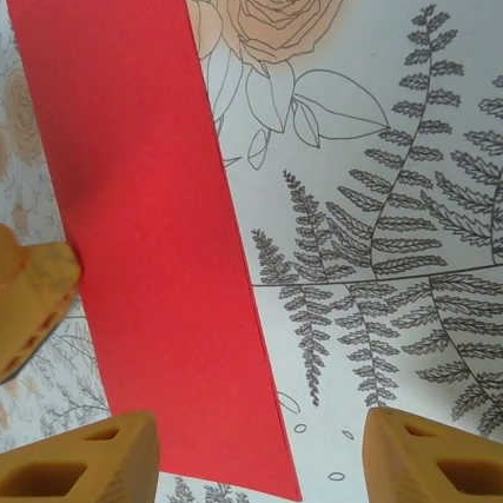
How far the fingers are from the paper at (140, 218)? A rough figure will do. 4 in.
